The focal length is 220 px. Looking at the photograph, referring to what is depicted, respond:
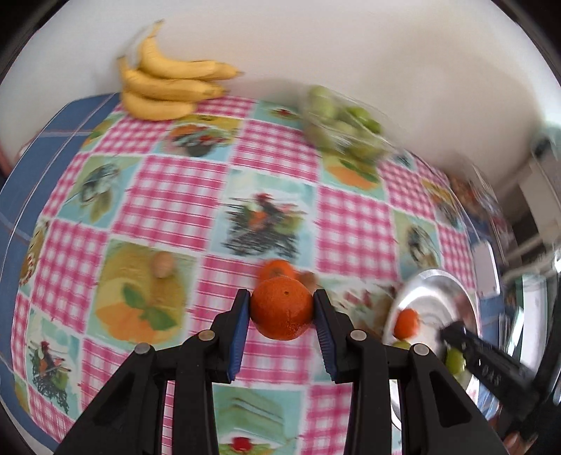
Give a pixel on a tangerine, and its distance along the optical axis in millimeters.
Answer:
[282,307], 107 millimeters

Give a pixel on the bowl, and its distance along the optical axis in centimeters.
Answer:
(437,287), 25.5 centimeters

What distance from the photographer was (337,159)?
12.89 inches

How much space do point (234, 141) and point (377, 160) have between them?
24.2cm

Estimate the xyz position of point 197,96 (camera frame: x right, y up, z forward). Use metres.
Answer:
(-0.127, 0.224, 0.260)

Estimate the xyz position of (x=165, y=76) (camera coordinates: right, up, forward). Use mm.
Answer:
(-186, 268, 237)

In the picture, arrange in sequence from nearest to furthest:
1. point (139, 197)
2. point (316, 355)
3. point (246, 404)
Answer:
point (246, 404) → point (316, 355) → point (139, 197)

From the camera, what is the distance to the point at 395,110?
0.34m

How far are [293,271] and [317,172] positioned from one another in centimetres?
16.4

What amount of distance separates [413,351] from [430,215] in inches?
14.31

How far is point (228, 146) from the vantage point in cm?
28.5

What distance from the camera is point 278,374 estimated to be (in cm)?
18.2

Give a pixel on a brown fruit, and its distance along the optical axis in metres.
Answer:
(162,264), 0.183 metres

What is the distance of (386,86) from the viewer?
1.001ft

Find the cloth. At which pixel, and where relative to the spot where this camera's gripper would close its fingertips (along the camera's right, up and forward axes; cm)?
(175, 196), offset (-12.6, 8.8, 10.5)

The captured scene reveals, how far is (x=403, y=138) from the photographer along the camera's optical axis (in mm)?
393

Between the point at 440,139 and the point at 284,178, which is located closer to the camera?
the point at 284,178

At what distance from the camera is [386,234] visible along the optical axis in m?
0.28

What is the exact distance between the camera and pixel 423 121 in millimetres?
346

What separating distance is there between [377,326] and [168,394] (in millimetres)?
243

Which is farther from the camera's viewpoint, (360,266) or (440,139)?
(440,139)
